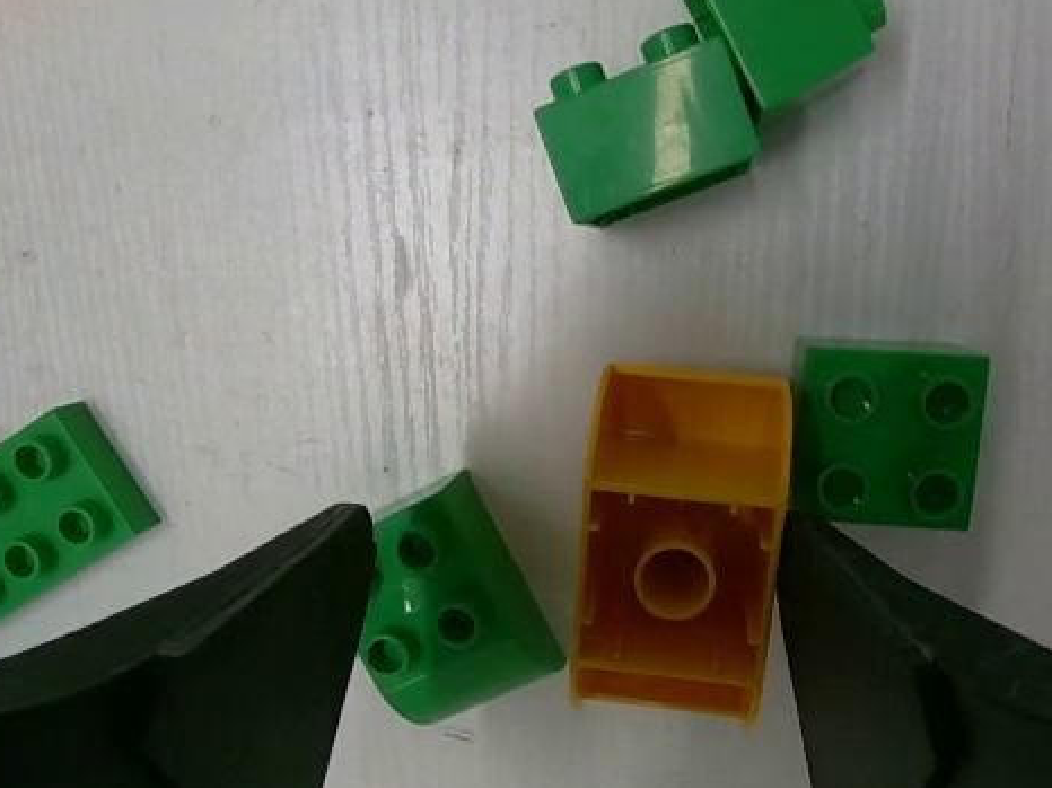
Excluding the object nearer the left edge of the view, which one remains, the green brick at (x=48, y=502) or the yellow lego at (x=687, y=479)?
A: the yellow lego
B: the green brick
A
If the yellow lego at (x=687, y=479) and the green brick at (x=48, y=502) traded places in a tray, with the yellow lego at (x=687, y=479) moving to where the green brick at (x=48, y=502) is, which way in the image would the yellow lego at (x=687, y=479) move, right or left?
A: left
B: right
A
